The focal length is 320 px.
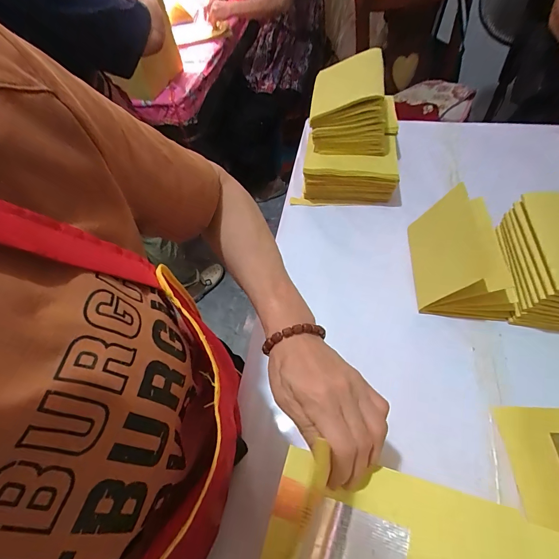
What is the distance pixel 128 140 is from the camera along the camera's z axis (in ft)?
0.71

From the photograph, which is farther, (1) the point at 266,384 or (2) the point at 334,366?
(1) the point at 266,384

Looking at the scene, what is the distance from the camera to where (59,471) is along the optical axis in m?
0.14

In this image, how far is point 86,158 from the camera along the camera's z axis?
0.18m

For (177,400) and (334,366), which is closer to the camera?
(177,400)

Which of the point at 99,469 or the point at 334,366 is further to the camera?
the point at 334,366

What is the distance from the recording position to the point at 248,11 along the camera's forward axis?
3.767 ft

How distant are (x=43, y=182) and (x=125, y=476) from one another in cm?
15.1

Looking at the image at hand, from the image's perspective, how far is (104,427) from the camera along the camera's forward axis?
0.15 meters

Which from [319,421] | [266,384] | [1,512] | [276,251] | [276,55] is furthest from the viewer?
[276,55]

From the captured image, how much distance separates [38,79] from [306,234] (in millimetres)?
464

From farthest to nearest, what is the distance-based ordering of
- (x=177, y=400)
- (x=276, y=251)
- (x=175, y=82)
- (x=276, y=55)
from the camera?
(x=276, y=55) → (x=175, y=82) → (x=276, y=251) → (x=177, y=400)

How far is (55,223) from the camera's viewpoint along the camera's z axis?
0.16 m

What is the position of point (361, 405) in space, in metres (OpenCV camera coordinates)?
(0.062, 0.095, 0.241)

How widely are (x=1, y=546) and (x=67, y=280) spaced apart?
107 millimetres

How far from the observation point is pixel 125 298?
0.18 m

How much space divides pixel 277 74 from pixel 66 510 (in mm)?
1658

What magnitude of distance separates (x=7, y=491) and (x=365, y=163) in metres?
0.61

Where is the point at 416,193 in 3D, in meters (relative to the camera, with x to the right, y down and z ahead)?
(0.324, -0.203, 0.753)

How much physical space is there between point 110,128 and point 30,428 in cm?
17.2

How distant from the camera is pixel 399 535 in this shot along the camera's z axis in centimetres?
23.0

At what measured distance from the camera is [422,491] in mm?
243

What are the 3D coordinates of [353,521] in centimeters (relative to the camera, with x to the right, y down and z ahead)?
(5.5, 18.0, 23.8)
